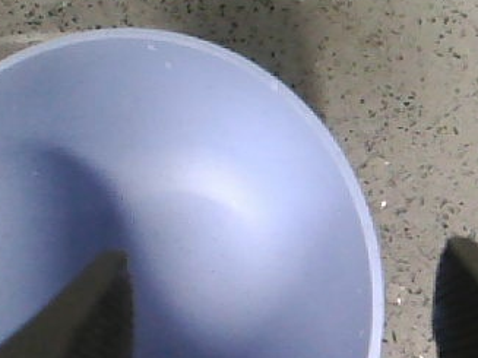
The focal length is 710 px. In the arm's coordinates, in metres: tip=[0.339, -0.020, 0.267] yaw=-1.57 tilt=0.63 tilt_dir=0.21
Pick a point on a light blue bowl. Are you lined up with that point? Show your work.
Light blue bowl: pixel (151, 143)
Spot straight below the gripper: (340, 293)
Error right in the image ≈ -0.069 m
Error up in the image ≈ 0.054 m
Image right, in the arm's axes = (cos(yaw), sin(yaw)) = (cos(-1.57), sin(-1.57)) = (0.001, -1.000)
Image up, in the arm's axes = (-sin(yaw), cos(yaw)) = (1.000, 0.001)
Move = error right * image right + error up * image up = -0.069 * (0.001, -1.000) + 0.054 * (1.000, 0.001) = (0.054, 0.069) m
Goal = tip + move = (0.339, -0.020) + (0.054, 0.069) = (0.393, 0.049) m
Length of the move = sqrt(0.054^2 + 0.069^2) = 0.088 m
Lined up (within 0.02 m)? 0.088 >= 0.02, so no
